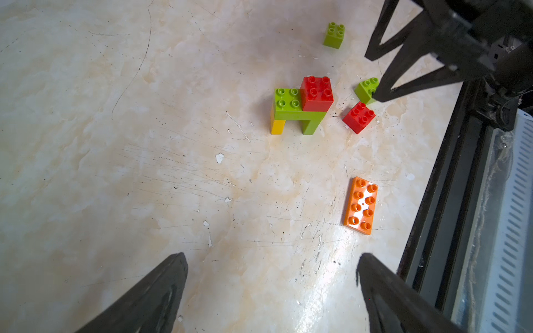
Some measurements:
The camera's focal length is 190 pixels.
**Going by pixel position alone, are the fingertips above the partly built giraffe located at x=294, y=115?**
No.

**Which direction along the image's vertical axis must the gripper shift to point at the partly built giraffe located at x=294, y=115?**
Up, in the camera frame.

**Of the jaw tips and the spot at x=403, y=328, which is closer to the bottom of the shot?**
The spot at x=403, y=328 is closer to the bottom edge than the jaw tips.

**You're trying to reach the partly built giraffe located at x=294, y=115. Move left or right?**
Right, that's it.

